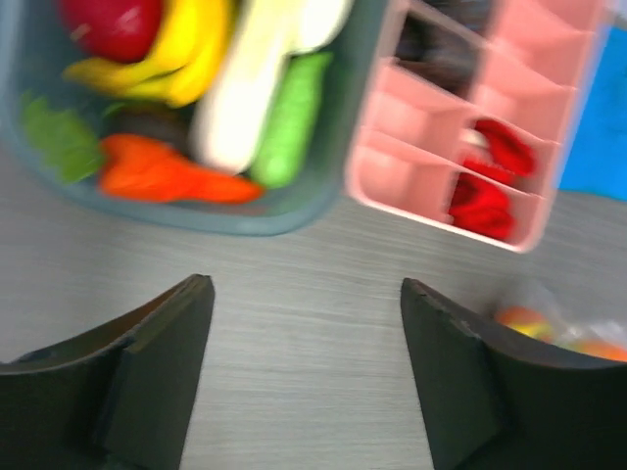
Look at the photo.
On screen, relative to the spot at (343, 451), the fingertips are higher.
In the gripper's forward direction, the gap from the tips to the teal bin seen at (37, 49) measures 18.0 centimetres.
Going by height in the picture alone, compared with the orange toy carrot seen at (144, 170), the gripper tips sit lower.
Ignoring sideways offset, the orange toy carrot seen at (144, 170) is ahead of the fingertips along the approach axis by 11.0 centimetres.
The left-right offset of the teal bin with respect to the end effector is 18.0 centimetres left.
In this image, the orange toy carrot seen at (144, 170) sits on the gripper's left.
